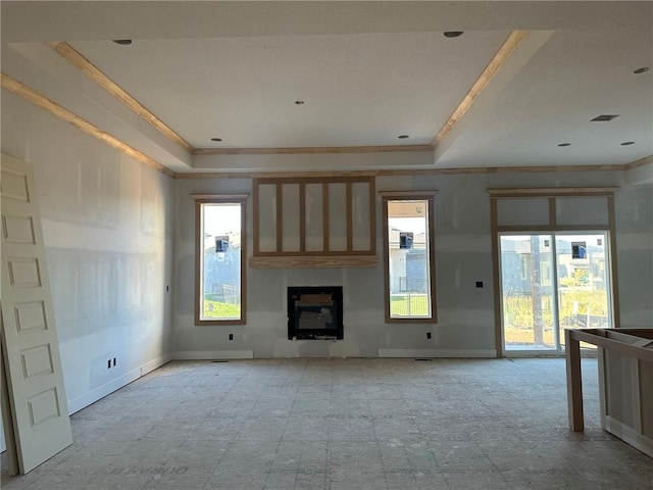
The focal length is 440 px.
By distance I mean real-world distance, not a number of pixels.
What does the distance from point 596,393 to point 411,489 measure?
328 centimetres

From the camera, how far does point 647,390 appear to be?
3.32 meters

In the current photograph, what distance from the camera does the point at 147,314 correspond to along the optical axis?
20.5ft

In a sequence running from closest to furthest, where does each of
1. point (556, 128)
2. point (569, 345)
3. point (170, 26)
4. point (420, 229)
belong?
point (170, 26), point (569, 345), point (556, 128), point (420, 229)

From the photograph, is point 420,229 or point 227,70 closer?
point 227,70

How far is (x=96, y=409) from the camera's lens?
14.9ft

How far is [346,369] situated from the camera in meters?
6.28

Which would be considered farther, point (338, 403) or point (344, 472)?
point (338, 403)

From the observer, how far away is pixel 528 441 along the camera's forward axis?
3568mm

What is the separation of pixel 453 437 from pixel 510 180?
15.9 feet

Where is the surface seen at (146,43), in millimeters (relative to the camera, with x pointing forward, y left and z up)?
(3490, 1439, 1611)

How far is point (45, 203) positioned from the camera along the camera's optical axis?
4055 millimetres

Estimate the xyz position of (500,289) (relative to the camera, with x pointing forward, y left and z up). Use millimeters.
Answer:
(7125, -2839, -724)

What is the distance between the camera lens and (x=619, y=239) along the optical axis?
709 centimetres

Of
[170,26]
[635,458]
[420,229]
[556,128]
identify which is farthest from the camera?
[420,229]

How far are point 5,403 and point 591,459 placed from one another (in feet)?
13.9

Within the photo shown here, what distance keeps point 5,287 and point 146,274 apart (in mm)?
3010

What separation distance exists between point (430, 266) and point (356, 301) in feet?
4.37

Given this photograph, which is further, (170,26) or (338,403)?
(338,403)

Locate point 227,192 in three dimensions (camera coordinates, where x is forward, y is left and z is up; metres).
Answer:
(7.27, 1.66, 0.88)

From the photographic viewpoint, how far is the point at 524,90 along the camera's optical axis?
3957 millimetres

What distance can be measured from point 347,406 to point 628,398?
8.11 feet

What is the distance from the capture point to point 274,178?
7246 mm
